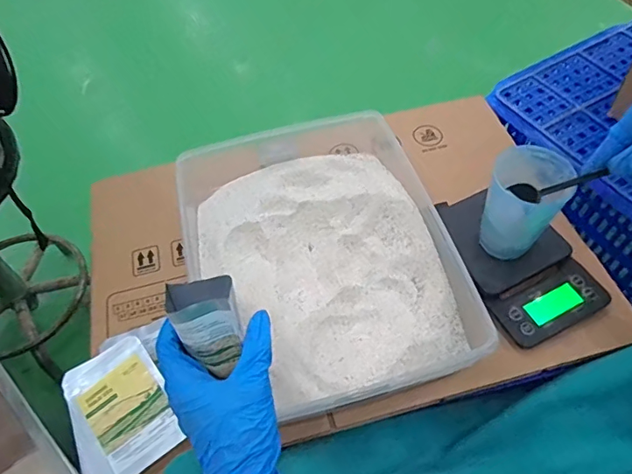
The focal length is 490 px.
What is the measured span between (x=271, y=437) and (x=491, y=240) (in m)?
0.341

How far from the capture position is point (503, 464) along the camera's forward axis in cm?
49.5

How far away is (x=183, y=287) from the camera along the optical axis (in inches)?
13.63

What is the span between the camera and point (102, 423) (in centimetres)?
50.2

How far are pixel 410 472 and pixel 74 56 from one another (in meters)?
1.356

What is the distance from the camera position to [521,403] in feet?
1.771

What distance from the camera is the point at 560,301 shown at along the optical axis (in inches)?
21.82

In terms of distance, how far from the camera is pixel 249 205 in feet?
2.077

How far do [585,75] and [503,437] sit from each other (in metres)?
0.629

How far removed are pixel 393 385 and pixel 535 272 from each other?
227 mm

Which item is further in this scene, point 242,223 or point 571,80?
point 571,80

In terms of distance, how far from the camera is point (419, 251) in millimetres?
579

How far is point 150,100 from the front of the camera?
4.938 ft

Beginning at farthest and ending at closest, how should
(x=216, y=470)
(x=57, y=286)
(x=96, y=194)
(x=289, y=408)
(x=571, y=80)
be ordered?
(x=57, y=286) → (x=571, y=80) → (x=96, y=194) → (x=289, y=408) → (x=216, y=470)

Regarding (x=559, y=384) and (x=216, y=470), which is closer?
(x=216, y=470)

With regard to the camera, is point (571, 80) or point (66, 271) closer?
point (571, 80)

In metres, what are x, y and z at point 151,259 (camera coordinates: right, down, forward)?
(-0.212, 0.029, 0.638)

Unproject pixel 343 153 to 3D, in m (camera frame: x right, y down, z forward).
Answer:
(0.041, -0.124, 0.729)

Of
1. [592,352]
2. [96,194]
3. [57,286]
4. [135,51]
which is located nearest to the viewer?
[592,352]

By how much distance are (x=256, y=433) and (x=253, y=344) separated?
60 millimetres

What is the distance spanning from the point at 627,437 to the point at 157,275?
1.781 feet

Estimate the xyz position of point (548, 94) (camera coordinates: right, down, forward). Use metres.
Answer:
(0.378, -0.231, 0.802)

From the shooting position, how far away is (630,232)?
69.7 centimetres
